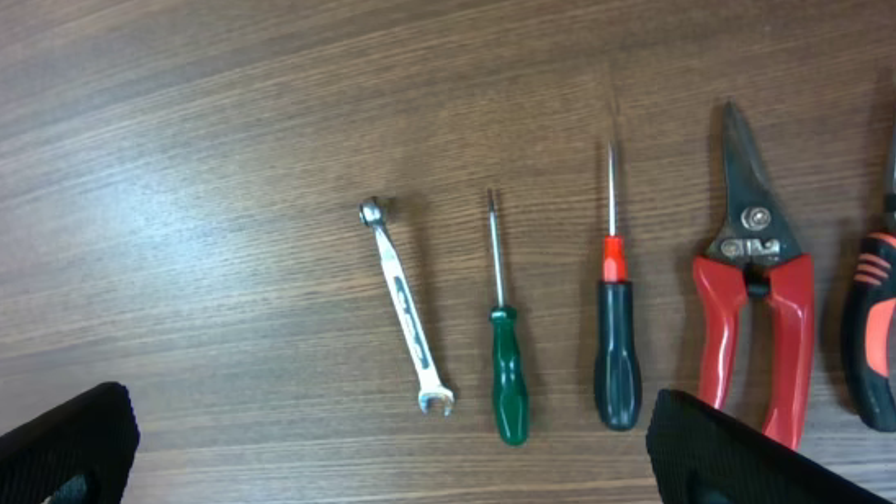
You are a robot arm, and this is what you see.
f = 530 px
Query: To reach the green screwdriver at [510, 385] starting at the small wrench at [371, 216], which would be the wrong way to move in the image, left or right?
Result: left
Query: To stop the small wrench at [371, 216] from being pushed sideways into the black-handled screwdriver at [618, 385], which side of the small wrench at [371, 216] should a stopper go on, right or left, as the camera sees it?
Result: right
Query: For the black-handled screwdriver at [618, 385] to stay on its side of the gripper but get farther away, must it move left or right in the camera's view?
Result: right
